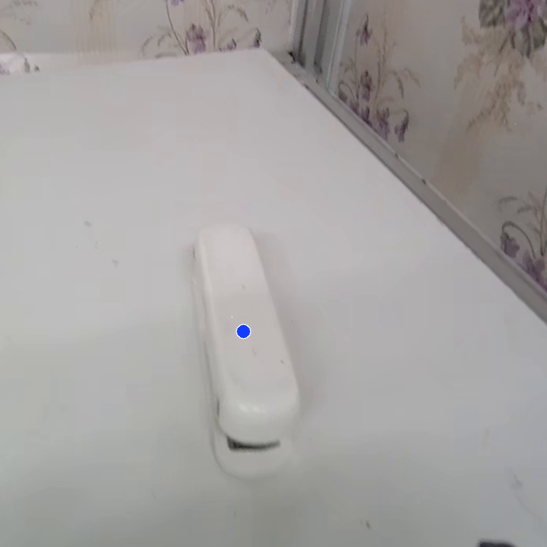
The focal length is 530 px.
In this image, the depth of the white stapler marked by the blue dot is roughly 20 centimeters.
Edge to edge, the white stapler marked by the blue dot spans 3 centimeters.
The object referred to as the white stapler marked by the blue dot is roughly 10 centimeters long.
